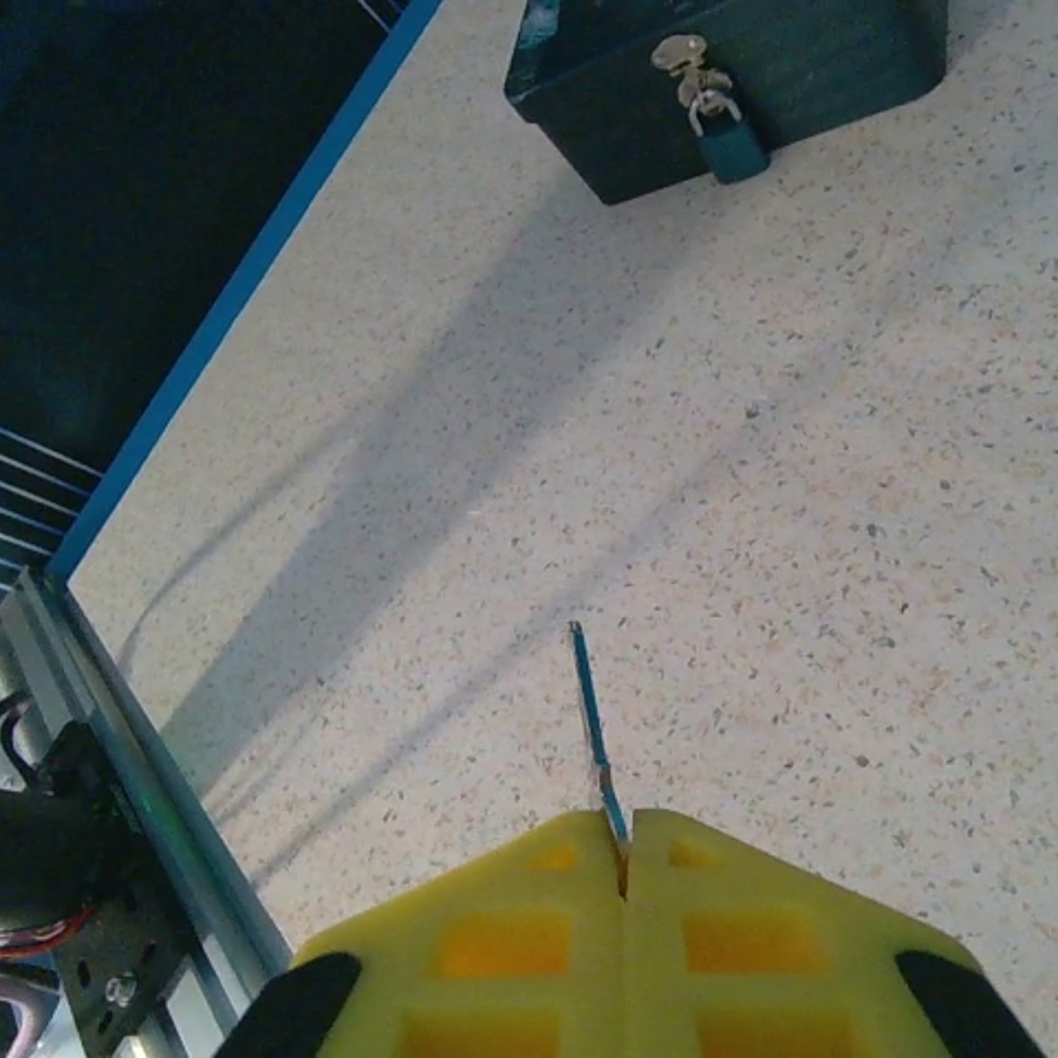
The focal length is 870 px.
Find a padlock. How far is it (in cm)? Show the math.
Location: (728, 142)
Edges: (699, 94), (749, 177)
Apparent size = √((749 - 699)² + (177 - 94)²) = 97 px
Real size ≈ 4.2 cm
Depth = focal length × real size / apparent size = 870 × 4.2 / 97 = 37.7 cm
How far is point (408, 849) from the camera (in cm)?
33.8
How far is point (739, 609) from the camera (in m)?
0.298
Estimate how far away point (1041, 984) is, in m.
0.209
